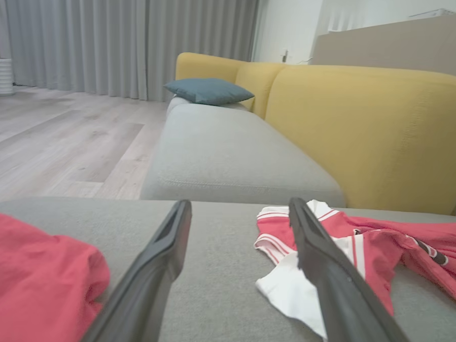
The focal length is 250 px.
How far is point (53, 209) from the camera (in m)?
0.38
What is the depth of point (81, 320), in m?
0.18
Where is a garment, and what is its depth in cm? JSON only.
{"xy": [11, 281], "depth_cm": 20.1}
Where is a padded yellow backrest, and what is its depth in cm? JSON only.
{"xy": [392, 126], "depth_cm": 62.6}
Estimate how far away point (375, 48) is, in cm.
114.8
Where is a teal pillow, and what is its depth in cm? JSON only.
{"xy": [214, 92], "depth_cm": 162.2}
